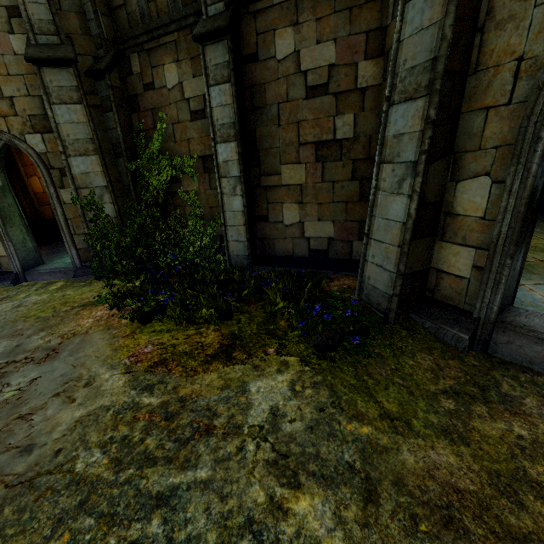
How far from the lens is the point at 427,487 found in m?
2.39

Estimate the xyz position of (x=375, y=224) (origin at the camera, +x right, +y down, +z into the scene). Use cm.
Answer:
(173, -79, 455)

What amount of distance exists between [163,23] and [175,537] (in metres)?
9.13

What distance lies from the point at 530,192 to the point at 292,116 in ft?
14.9

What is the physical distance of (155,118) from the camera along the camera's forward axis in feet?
24.4

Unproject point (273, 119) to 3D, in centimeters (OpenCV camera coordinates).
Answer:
(3, -347, 618)

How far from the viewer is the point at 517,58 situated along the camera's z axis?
3.10 meters

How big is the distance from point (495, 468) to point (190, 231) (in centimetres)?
741

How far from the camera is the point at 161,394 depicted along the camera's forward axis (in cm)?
342

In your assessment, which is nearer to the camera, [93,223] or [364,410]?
[364,410]

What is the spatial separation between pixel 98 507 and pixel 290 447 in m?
1.72

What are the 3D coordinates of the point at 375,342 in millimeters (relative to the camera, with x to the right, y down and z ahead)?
(1526, 1049, 4020)

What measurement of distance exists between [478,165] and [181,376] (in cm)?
488

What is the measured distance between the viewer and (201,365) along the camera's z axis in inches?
152

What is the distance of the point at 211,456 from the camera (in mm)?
2637

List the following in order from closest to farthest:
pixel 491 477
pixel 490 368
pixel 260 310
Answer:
pixel 491 477 → pixel 490 368 → pixel 260 310

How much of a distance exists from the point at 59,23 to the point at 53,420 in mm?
8576

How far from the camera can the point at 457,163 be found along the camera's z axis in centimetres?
384

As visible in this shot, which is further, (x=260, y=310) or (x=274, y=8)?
(x=274, y=8)

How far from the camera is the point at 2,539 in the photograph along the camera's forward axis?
2180 millimetres

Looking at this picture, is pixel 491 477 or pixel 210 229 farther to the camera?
pixel 210 229

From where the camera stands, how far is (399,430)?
285cm

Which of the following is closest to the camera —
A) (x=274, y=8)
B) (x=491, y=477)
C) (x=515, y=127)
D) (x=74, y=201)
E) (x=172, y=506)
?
(x=172, y=506)
